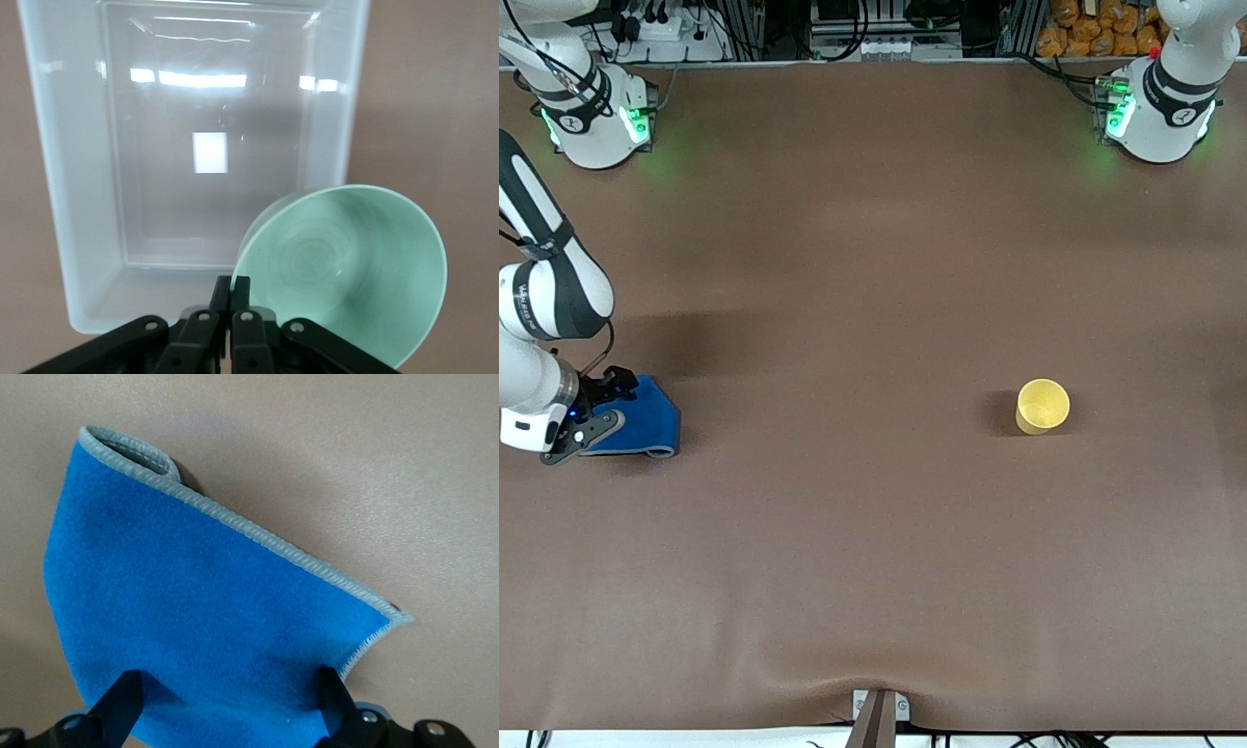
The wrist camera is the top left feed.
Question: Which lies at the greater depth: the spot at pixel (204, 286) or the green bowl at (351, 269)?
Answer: the spot at pixel (204, 286)

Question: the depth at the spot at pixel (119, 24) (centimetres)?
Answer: ~30.0 cm

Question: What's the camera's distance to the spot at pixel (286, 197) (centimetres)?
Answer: ~17.7 cm

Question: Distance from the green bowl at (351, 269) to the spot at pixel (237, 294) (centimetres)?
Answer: ~11.0 cm

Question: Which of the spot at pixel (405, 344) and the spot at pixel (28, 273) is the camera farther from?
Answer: the spot at pixel (28, 273)

